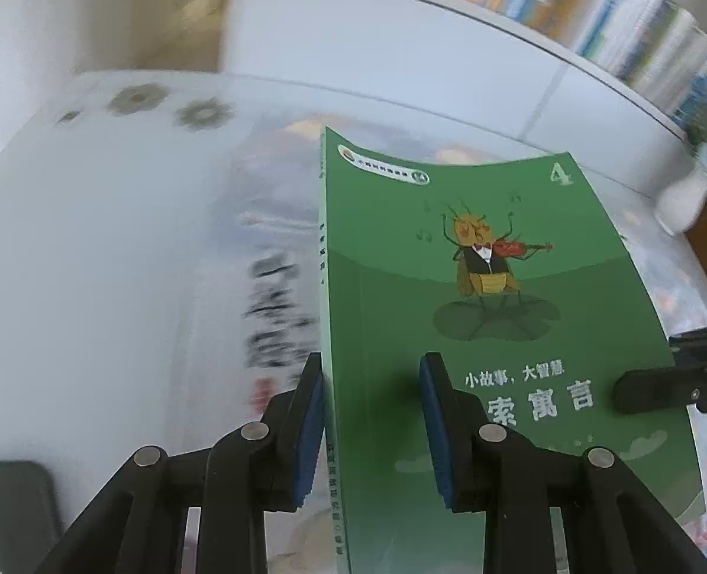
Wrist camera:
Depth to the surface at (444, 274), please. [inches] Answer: 6.0
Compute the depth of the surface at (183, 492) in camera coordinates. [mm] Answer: 65
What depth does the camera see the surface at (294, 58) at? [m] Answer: 0.429
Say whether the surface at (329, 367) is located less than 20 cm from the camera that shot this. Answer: Yes.
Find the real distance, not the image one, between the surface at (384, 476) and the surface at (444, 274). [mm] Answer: 86
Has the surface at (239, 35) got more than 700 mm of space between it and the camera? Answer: No.
